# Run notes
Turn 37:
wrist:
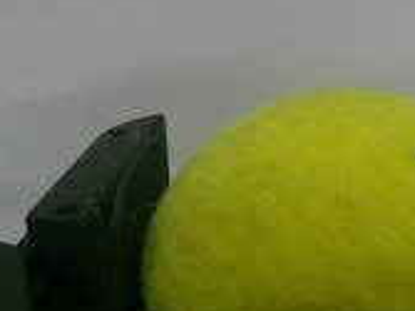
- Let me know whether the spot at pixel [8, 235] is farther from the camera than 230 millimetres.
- No
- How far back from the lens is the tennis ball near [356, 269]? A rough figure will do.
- 56 millimetres
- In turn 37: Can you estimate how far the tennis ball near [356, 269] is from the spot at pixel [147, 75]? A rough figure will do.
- 95 millimetres
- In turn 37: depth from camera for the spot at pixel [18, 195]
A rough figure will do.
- 132 millimetres
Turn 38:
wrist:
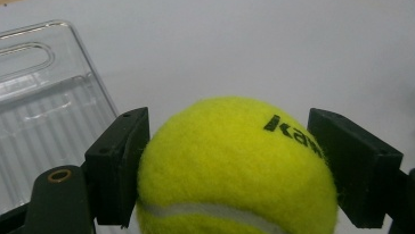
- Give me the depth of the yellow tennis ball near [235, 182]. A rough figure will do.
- 58 millimetres
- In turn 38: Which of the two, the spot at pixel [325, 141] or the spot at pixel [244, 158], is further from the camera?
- The spot at pixel [325, 141]
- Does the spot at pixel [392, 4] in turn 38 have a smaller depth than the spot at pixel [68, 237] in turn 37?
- No
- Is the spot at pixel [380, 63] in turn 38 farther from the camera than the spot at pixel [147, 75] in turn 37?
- Yes
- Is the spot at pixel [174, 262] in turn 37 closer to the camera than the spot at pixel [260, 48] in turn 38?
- Yes
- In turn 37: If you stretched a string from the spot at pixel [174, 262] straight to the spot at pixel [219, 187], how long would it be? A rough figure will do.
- 11 millimetres
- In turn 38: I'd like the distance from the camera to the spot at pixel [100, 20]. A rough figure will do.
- 281 millimetres
